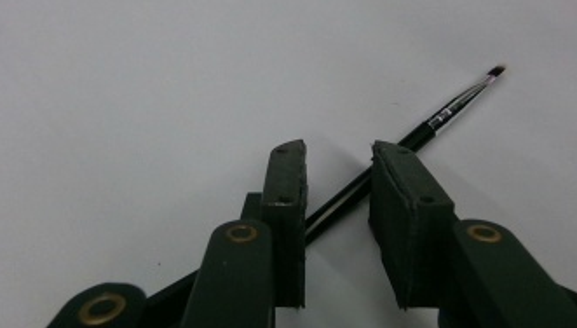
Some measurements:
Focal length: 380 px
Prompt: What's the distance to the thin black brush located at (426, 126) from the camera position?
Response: about 0.116 m

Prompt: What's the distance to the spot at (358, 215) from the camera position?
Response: about 0.109 m

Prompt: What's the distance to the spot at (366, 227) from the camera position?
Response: about 0.107 m

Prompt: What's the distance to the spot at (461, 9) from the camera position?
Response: about 0.133 m

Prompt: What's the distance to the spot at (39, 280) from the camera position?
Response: about 0.107 m

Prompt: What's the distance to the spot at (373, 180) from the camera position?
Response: about 0.085 m

